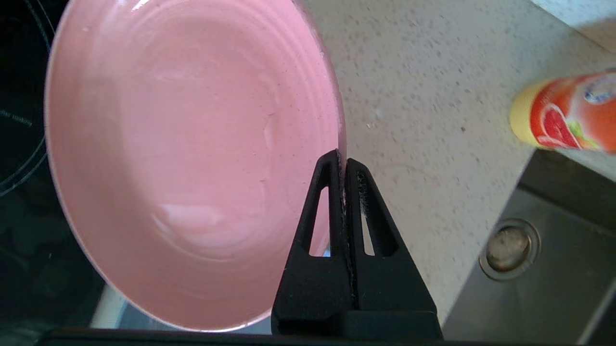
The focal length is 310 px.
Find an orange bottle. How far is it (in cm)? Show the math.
Pixel: (568, 115)
Edge pixels: (562, 77), (562, 148)
Apparent size = 148 − 77 = 71 px
Real size ≈ 5.2 cm
Depth = focal length × real size / apparent size = 310 × 5.2 / 71 = 22.7 cm
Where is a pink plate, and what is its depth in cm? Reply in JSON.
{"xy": [187, 163], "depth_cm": 19.1}
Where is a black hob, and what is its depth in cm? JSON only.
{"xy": [19, 120], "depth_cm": 20.7}
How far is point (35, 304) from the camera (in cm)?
23.1
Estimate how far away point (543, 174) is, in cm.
48.6
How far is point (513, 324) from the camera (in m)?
0.582
